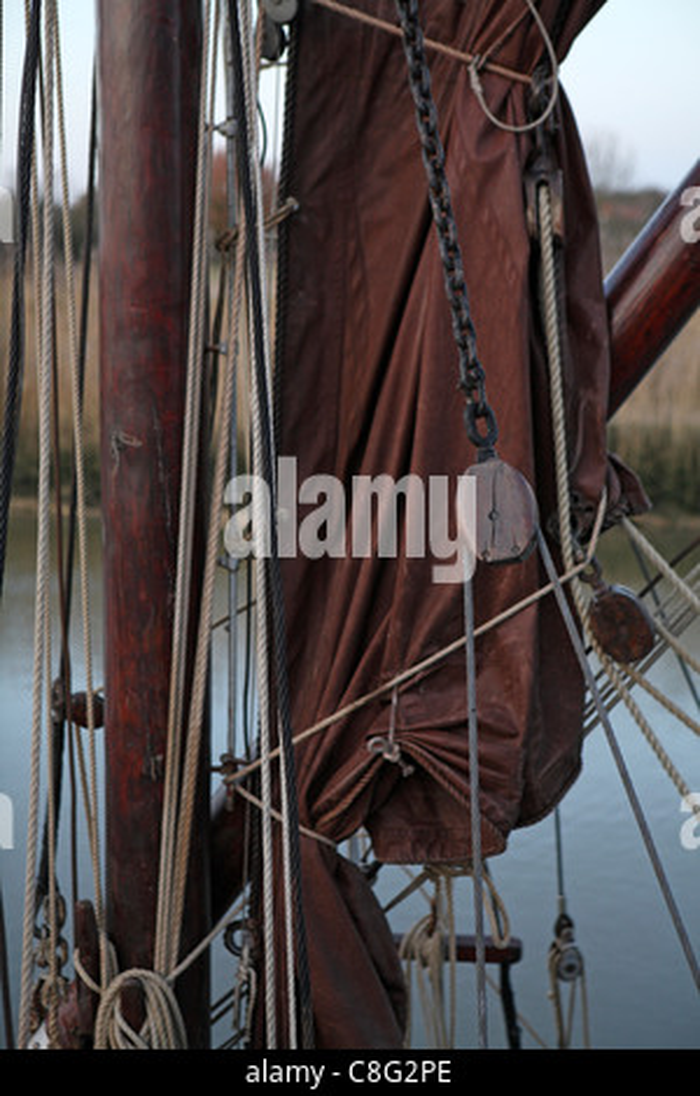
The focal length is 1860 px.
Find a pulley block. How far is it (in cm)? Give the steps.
Position in the image: (500, 514)
Edges: (498, 458), (505, 563)
Apparent size = √((505 - 498)² + (563 - 458)²) = 105 px
Actual size ≈ 20.5 cm
Distance = focal length · actual size / apparent size = 1860 · 20.5 / 105 = 363.1 cm
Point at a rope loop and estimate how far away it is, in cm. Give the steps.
Position in the image: (155, 1010)
Edges: (99, 1015), (180, 1015)
Apparent size = 180 - 99 = 81 px
Actual size ≈ 18.4 cm
Distance = focal length · actual size / apparent size = 1860 · 18.4 / 81 = 422.5 cm
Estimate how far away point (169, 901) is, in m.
4.201
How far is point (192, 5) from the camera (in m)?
4.164
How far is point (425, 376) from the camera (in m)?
4.264
